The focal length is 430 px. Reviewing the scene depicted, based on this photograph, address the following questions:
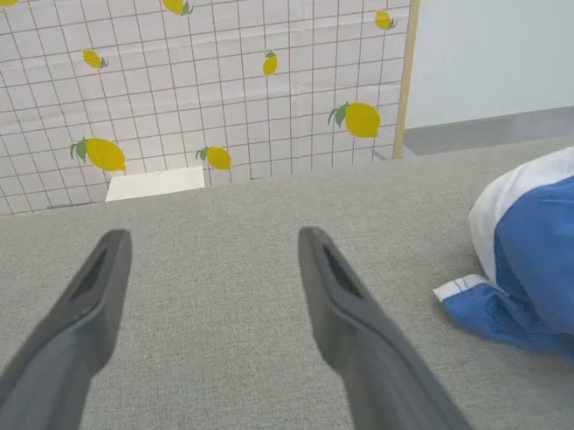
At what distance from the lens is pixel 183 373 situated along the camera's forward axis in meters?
0.259

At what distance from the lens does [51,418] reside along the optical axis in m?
0.058

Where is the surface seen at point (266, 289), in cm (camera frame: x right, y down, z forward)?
(-1.6, 5.5, 32.0)

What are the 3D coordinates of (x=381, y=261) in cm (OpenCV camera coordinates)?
(7.0, 3.5, 34.6)

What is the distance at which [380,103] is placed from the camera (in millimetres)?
969

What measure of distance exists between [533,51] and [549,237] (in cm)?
113.4

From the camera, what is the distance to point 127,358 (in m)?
0.267

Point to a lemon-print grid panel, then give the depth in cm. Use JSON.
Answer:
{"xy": [127, 89], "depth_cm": 81.2}

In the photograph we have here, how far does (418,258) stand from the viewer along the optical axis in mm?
350

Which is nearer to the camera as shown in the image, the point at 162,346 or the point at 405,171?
the point at 162,346

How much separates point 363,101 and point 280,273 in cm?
70.9

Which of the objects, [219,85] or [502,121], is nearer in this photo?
[219,85]

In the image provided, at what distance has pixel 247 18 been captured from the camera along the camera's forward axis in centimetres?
80.4

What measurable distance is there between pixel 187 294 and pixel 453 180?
0.289 metres

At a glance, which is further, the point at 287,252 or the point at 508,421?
the point at 287,252

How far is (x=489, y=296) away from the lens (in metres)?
0.281

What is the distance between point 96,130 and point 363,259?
0.706m

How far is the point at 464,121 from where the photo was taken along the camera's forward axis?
1.254m
